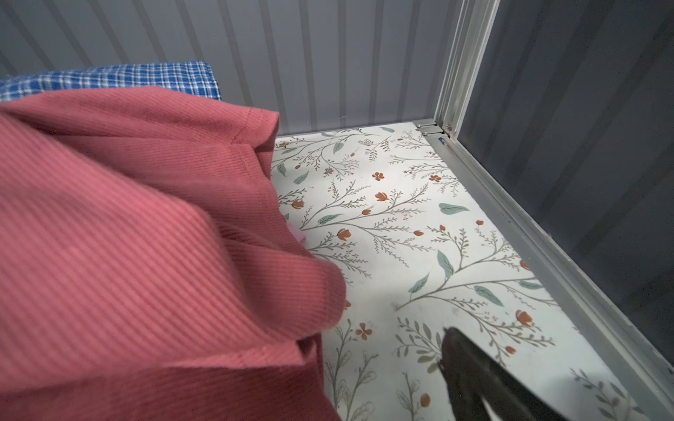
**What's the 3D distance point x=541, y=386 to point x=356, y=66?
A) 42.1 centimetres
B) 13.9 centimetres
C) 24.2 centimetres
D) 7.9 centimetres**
A

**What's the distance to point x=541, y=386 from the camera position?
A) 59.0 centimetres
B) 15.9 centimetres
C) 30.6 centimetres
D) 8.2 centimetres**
B

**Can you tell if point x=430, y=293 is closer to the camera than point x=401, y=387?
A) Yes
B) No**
B

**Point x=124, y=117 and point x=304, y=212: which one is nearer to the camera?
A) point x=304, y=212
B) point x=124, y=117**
B

